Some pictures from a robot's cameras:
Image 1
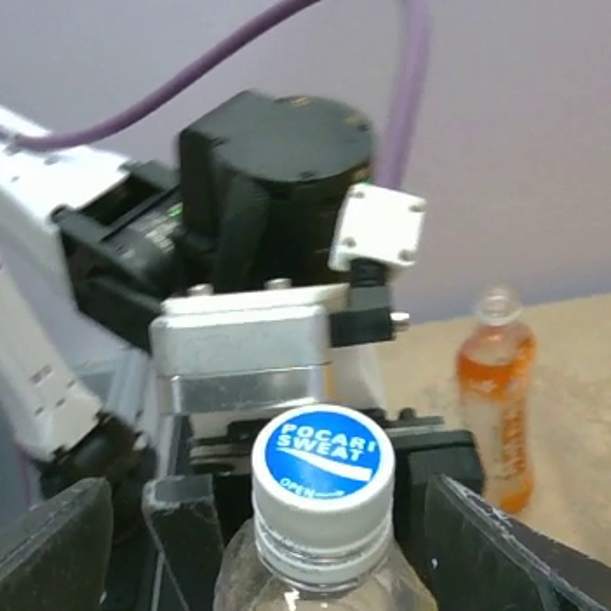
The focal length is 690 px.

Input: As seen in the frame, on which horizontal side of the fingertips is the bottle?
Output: Right
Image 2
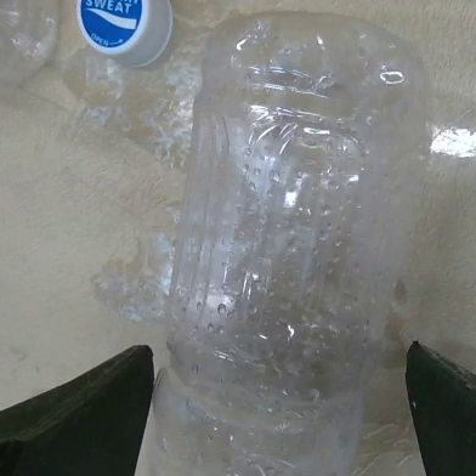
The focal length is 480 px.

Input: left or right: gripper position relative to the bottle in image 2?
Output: Left
